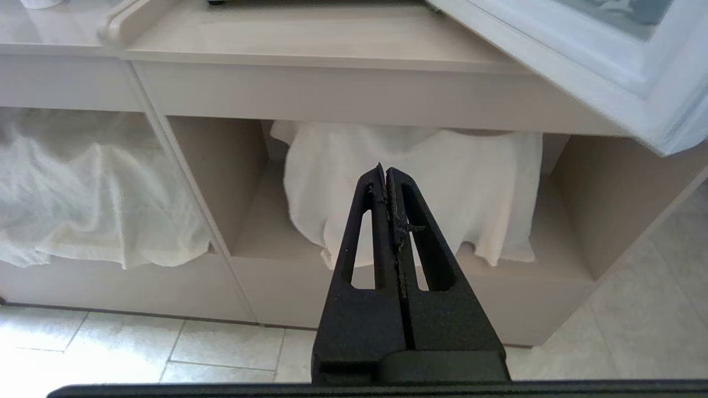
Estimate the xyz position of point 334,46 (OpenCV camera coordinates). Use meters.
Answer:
(-0.027, -0.195, 0.461)

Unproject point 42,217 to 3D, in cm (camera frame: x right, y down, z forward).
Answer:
(-76.7, 4.8, 87.9)

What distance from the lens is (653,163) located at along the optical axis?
2.072 ft

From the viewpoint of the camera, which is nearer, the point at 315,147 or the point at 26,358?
the point at 315,147

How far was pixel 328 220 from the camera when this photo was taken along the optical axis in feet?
2.657

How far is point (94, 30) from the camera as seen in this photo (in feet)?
1.619

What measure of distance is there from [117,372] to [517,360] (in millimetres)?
1169

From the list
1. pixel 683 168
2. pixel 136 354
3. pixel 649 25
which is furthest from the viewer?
pixel 136 354

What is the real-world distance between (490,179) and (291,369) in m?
0.769

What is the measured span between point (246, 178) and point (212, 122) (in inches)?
8.46

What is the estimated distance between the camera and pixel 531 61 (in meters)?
0.364

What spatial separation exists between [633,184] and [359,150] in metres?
0.523

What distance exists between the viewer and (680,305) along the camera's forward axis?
1151mm

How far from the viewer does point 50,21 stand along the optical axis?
20.39 inches

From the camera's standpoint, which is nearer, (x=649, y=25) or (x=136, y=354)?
(x=649, y=25)

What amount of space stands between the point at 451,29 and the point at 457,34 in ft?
0.057

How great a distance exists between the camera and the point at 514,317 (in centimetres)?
93.0

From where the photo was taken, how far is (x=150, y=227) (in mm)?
825

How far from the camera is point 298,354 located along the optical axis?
1.061 m

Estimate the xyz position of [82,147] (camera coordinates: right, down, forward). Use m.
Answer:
(-0.590, -0.110, 0.776)

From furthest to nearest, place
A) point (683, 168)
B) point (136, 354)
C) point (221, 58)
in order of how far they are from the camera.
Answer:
point (136, 354) → point (683, 168) → point (221, 58)

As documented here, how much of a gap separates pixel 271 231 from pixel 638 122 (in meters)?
0.740

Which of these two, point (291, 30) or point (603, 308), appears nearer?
point (291, 30)
